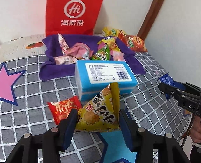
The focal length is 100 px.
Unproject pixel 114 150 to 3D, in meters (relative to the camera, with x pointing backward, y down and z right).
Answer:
(-0.171, 0.149, 0.031)

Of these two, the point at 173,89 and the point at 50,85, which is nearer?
the point at 173,89

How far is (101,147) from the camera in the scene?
0.558ft

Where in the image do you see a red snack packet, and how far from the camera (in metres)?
[62, 109], 0.188 metres

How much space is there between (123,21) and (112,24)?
89mm

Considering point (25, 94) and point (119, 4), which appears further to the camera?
point (119, 4)

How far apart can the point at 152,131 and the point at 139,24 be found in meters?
0.751

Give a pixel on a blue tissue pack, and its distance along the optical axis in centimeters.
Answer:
(105, 77), 22.9 centimeters

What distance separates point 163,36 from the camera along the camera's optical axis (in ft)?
1.860

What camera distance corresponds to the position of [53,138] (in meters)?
0.057

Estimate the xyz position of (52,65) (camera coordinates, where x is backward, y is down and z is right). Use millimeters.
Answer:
(-233, -44, -124)

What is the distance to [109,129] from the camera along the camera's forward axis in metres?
0.107

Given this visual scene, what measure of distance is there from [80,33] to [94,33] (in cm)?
15.6

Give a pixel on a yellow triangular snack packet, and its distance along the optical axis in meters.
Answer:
[99, 112], 0.103 meters

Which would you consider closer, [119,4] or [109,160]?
[109,160]

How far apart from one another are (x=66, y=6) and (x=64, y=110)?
0.362 m

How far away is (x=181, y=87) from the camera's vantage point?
177 millimetres

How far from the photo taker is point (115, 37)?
0.406 metres

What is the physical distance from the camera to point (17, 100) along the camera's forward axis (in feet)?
0.575

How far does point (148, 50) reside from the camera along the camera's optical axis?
0.720 meters
